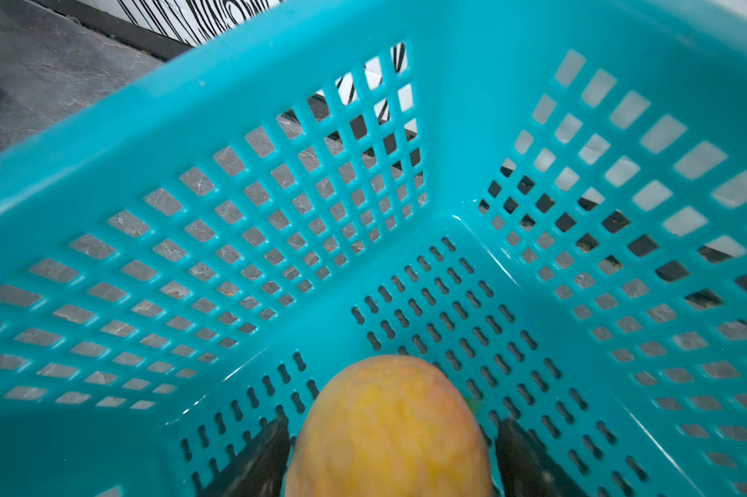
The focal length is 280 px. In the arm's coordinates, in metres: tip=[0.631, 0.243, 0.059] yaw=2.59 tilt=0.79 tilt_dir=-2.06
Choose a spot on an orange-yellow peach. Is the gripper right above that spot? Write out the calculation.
Orange-yellow peach: at (390, 431)
Going straight down, the gripper lands at: (393, 405)
Error right in the picture ≈ 0.001 m
Error up in the picture ≈ -0.003 m
Picture right, in the arm's axes = (cos(yaw), sin(yaw)) = (cos(2.59), sin(2.59)) = (-0.852, 0.524)
Picture up, in the arm's axes = (-sin(yaw), cos(yaw)) = (-0.524, -0.852)
Move = error right × picture right + error up × picture up = 0.001 × (-0.852, 0.524) + (-0.003) × (-0.524, -0.852) = (0.001, 0.003) m
Goal = tip + move = (0.631, 0.243) + (0.001, 0.003) = (0.632, 0.246) m
Distance to move = √(0.001² + 0.003²) = 0.003 m
Lined up (within 0.02 m)? 0.003 < 0.02, so yes
